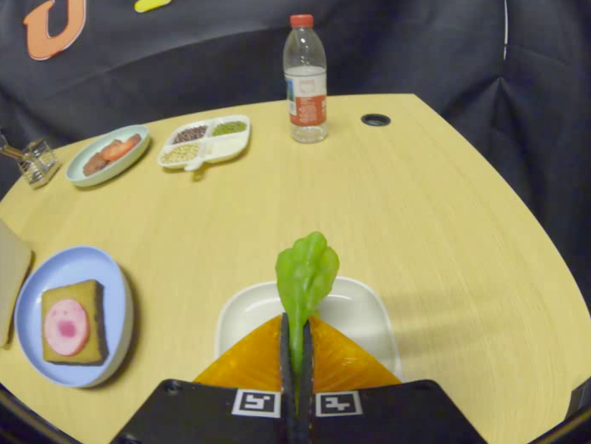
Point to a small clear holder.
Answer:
(36, 162)

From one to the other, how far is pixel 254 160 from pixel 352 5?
55.7cm

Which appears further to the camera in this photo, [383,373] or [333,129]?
[333,129]

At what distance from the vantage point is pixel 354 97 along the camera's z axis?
56.0 cm

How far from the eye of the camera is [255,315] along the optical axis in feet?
0.757

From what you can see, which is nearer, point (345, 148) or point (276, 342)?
point (276, 342)

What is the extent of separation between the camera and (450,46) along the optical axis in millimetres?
505

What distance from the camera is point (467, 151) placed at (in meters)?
0.371

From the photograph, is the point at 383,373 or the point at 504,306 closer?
the point at 383,373

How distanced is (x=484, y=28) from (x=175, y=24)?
2.831 ft

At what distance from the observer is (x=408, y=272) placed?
0.248 meters

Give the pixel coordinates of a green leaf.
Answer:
(307,275)

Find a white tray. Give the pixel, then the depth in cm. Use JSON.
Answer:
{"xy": [364, 309], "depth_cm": 21.8}

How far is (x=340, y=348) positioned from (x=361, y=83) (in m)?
0.768

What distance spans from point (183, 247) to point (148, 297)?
8.2 centimetres

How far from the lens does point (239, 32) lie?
52.1cm

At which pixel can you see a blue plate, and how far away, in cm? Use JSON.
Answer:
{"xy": [114, 287], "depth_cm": 24.7}

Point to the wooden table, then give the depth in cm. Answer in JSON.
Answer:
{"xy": [436, 227], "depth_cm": 28.1}

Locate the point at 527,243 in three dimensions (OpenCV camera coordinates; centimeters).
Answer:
(27.6, 3.8, 23.7)

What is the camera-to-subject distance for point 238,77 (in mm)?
624

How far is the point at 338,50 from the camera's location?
22.82 inches

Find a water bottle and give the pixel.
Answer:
(305, 80)

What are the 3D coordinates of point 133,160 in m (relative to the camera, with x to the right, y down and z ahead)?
(-0.311, -0.126, 0.442)
